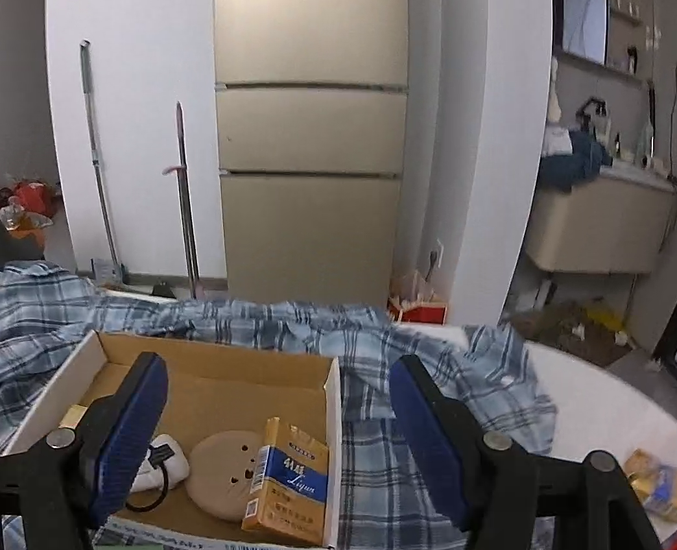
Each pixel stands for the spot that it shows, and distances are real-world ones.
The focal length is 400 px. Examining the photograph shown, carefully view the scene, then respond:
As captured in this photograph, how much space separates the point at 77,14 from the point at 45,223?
5.448 ft

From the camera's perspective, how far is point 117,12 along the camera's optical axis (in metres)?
1.177

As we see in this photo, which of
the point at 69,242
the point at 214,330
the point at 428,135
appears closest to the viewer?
the point at 214,330

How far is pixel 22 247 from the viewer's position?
3.308ft

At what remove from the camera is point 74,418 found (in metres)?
0.258

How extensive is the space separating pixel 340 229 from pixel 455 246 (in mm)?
458

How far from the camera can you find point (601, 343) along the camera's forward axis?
1.651 meters

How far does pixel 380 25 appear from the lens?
889mm

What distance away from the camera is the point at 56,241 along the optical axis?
2.116 m

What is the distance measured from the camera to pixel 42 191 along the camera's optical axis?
2.312m

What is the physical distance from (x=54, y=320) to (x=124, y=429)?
426mm

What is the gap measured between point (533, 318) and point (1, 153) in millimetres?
3743

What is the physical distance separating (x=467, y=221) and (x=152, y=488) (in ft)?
3.991

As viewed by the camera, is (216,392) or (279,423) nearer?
(279,423)

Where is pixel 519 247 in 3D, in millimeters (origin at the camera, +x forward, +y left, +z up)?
(1321, -649, 90)

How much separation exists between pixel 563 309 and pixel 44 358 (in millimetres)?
2182

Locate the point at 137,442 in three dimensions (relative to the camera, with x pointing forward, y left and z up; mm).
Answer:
(81, 46, -41)

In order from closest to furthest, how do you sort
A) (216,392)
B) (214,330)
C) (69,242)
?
(216,392) < (214,330) < (69,242)

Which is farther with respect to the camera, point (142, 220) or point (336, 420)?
point (142, 220)

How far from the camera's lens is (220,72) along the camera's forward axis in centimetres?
92.8

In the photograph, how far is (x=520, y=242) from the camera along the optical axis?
131.1 cm

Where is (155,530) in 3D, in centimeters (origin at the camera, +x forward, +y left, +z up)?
(18.9, 10.4, -15.9)

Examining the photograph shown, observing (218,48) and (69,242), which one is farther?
(69,242)
